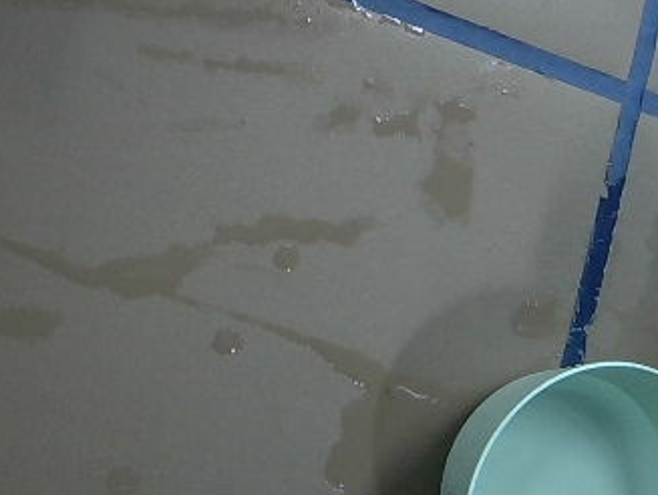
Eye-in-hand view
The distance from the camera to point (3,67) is 31.8 centimeters.
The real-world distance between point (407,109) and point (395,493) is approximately 15.0 centimeters.
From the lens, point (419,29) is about 36.5 centimeters away.
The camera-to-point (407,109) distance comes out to 36.5 centimeters.
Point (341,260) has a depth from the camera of 35.9 centimeters.
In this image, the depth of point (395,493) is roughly 36.9 centimeters.
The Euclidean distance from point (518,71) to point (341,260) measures 10.9 centimeters.
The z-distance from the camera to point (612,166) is 39.5 centimeters.
